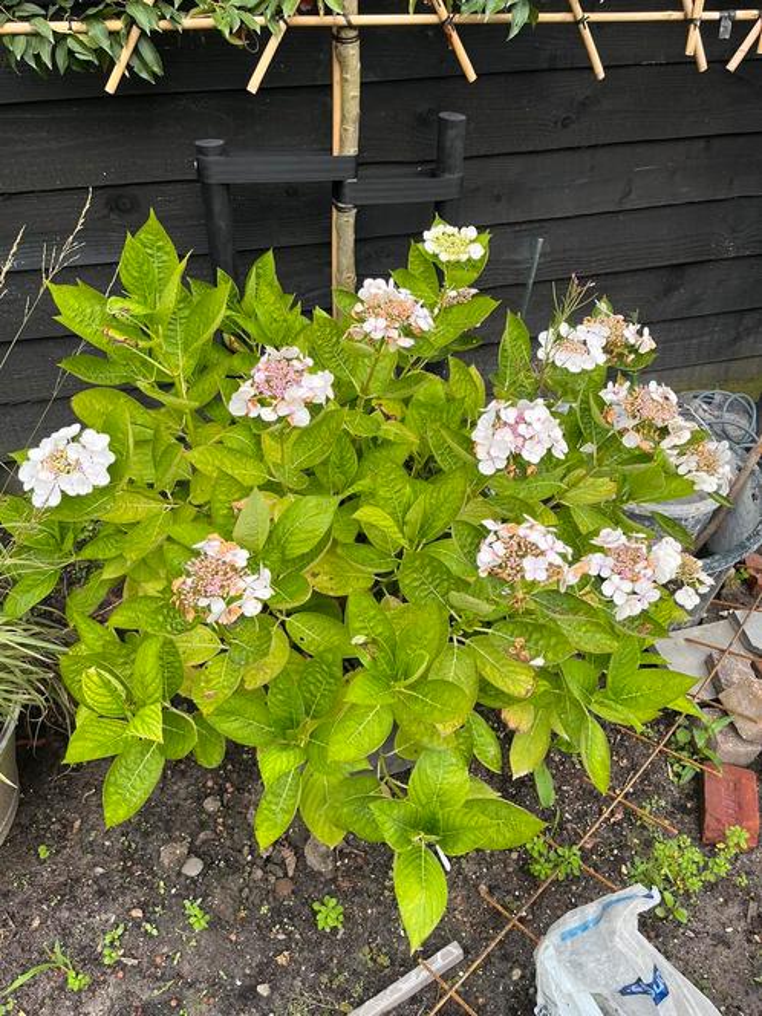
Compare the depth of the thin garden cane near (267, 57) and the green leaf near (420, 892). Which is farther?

thin garden cane

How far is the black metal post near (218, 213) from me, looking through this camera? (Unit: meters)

1.905

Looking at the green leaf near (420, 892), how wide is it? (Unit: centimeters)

6.2

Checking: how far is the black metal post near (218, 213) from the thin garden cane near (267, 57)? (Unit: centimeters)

26.7

